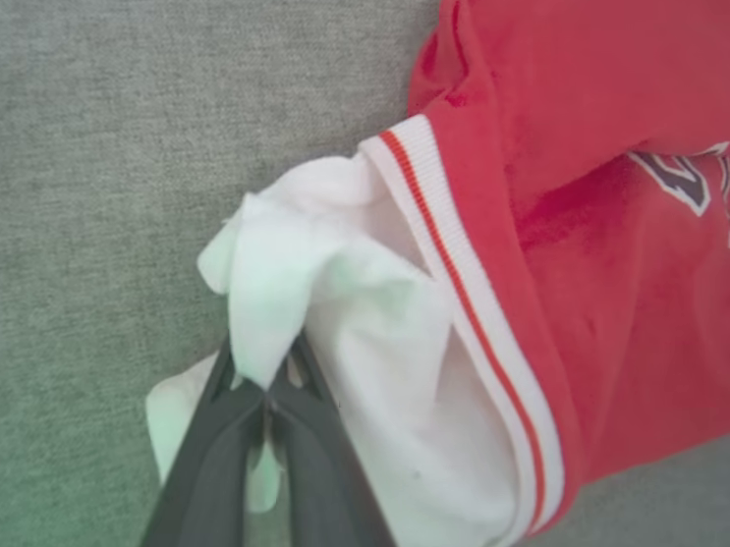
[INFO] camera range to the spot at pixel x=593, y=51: 15 centimetres
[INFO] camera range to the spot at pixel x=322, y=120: 13 centimetres
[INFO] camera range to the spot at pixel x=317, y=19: 14 centimetres
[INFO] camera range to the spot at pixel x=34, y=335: 10 centimetres
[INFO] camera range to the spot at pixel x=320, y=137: 13 centimetres
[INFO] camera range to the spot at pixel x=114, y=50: 11 centimetres
